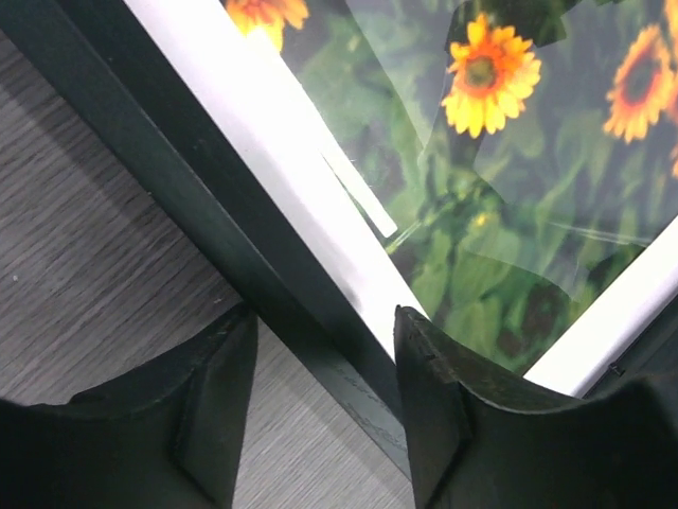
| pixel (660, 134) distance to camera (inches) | 8 |
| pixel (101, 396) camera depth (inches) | 3 |
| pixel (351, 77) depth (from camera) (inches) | 6 |
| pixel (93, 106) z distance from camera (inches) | 4 |
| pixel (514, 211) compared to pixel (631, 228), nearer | pixel (514, 211) |
